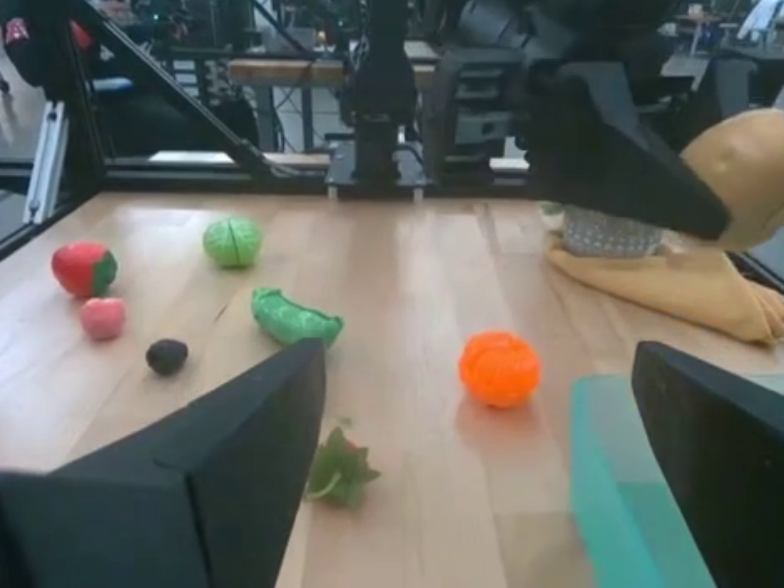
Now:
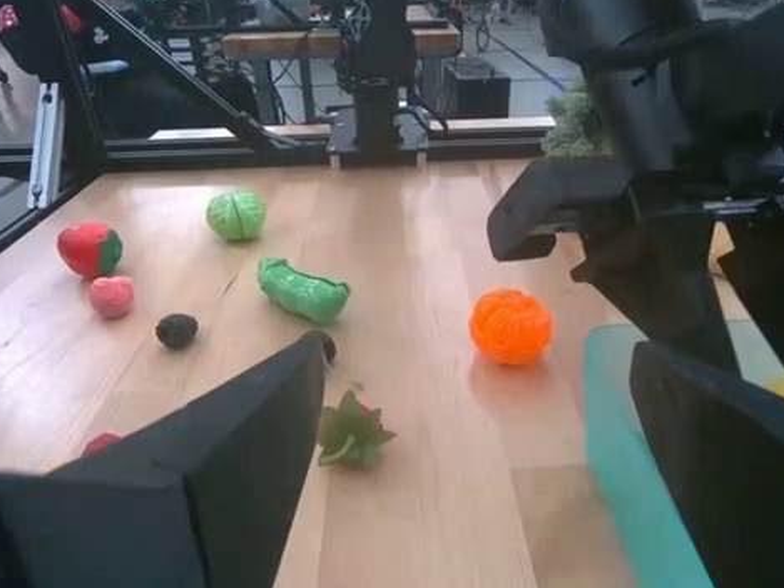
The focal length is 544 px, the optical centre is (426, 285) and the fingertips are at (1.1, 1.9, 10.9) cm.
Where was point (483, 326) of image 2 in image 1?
[473, 367]
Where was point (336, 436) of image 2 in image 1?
[322, 473]
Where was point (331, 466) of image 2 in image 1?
[315, 503]
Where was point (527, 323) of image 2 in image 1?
[515, 365]
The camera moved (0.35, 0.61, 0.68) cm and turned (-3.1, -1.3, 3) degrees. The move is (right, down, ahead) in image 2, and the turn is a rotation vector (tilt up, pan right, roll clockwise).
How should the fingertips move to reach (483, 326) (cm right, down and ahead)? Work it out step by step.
Match in image 1: (473, 367)
Lens distortion: small
Without the rotation = (473, 367) rotated by (3.1, 1.3, -3) degrees = (489, 334)
Shift in y = 334 - 326 = 8 px, too small to triangulate
Estimated depth ≈ 34.0 cm
Right of the camera = (x - centre x) * depth / focal length = (483 - 426) * 34.0 / 544 = 3.6 cm
Down from the camera = (y - centre y) * depth / focal length = (326 - 285) * 34.0 / 544 = 2.6 cm
From the fingertips = (right, down, depth) - fingertips = (3.6, 2.6, 34.0) - (1.1, 1.9, 10.9) = (2.5, 0.7, 23.1) cm
Between the fingers? no
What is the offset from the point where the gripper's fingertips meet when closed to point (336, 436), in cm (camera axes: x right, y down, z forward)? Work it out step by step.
Match in image 1: (322, 473)
Lens distortion: small, but the point shifts too little to triangulate reliably
Estimated depth ≈ 27.1 cm
Right of the camera = (x - centre x) * depth / focal length = (336 - 426) * 27.1 / 544 = -4.5 cm
Down from the camera = (y - centre y) * depth / focal length = (436 - 285) * 27.1 / 544 = 7.5 cm
From the fingertips = (right, down, depth) - fingertips = (-4.5, 7.5, 27.1) - (1.1, 1.9, 10.9) = (-5.6, 5.6, 16.2) cm
Between the fingers? no
